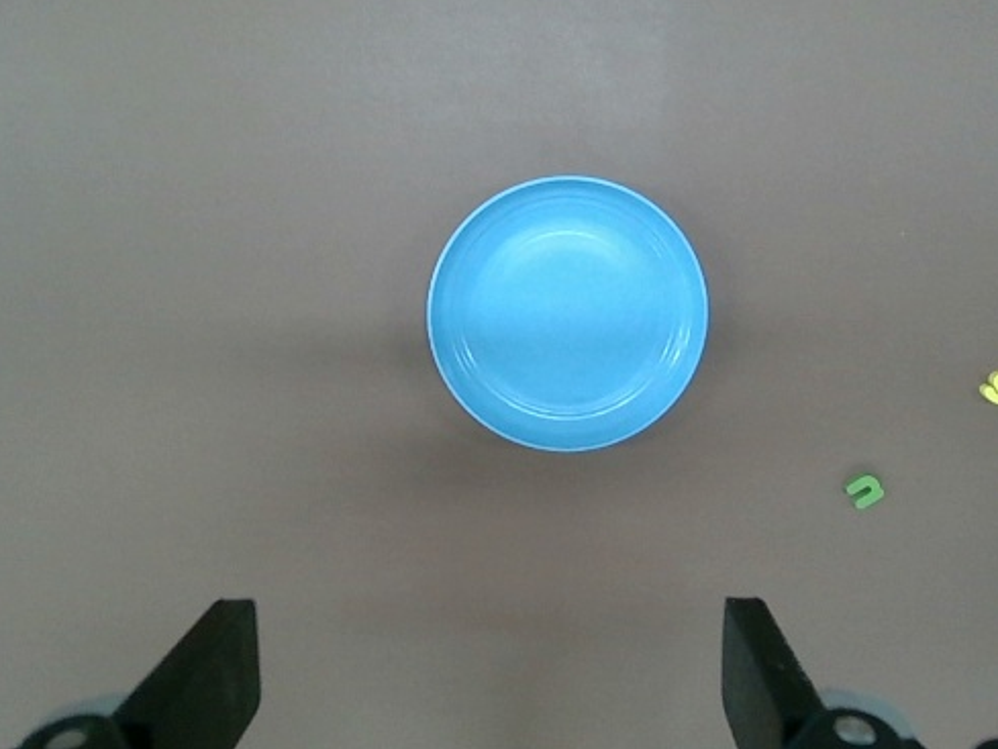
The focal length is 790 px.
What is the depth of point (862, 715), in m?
0.107
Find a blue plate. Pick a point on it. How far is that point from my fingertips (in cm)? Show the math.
Where the fingertips would meet: at (493, 616), depth ~ 16.4 cm
Blue plate: at (568, 313), depth ~ 57.6 cm
Forward = object depth - fingertip depth = 57.6 - 16.4 = 41.2 cm
Right of the fingertips ~ 2.9 cm
Down from the fingertips ~ -6.5 cm
Distance = sqrt(forward**2 + right**2 + down**2) = sqrt(41.2**2 + 2.9**2 + (-6.5)**2) = 41.8 cm
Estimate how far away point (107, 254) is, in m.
0.567
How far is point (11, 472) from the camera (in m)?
0.595
